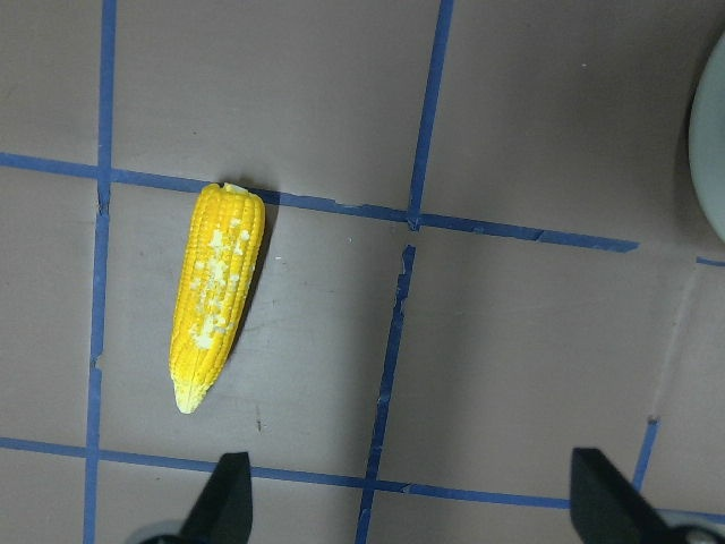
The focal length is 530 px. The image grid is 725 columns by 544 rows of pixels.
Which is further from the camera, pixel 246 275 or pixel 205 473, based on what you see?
pixel 205 473

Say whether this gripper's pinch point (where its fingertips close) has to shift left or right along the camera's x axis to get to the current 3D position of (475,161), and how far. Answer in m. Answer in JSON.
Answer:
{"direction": "right", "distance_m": 0.071}

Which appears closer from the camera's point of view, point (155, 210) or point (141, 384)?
point (155, 210)

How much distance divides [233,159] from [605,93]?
283 mm

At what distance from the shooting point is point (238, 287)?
379 millimetres

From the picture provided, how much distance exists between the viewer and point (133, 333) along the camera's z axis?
42.5 cm

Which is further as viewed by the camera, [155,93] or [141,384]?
[141,384]

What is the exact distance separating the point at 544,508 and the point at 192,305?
355mm

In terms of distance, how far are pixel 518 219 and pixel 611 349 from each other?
13.9 centimetres

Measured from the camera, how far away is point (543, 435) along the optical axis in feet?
1.497

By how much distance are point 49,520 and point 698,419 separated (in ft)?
1.889

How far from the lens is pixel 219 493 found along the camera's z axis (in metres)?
0.123

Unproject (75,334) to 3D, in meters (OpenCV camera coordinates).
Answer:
(-0.234, 0.049, 0.423)

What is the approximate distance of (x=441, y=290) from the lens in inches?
16.69

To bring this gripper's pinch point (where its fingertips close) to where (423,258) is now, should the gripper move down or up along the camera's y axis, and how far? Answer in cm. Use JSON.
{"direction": "up", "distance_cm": 6.9}

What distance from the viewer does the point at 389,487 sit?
1.517 feet

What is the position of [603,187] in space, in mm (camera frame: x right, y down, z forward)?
(185, -67, 409)

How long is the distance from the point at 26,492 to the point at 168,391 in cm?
15.9

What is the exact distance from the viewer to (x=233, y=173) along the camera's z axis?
399 mm

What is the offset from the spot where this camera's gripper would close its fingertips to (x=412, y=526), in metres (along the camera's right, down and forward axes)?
(0.030, 0.169, 0.312)

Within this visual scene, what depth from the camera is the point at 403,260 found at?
1.369 feet

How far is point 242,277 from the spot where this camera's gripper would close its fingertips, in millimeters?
247

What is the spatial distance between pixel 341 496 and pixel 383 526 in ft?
0.159

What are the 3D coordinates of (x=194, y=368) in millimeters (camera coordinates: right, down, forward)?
(-126, 70, 386)

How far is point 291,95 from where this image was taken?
0.387 meters
